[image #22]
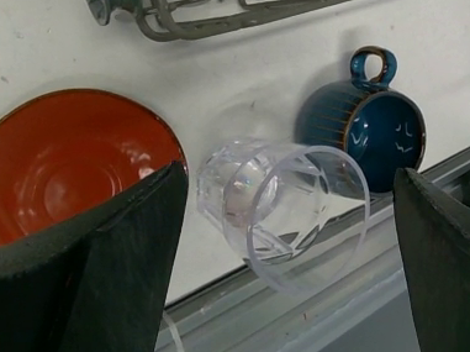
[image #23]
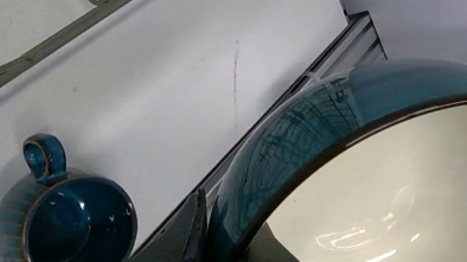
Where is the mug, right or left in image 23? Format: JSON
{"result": "left"}
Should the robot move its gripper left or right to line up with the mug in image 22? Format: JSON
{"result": "right"}
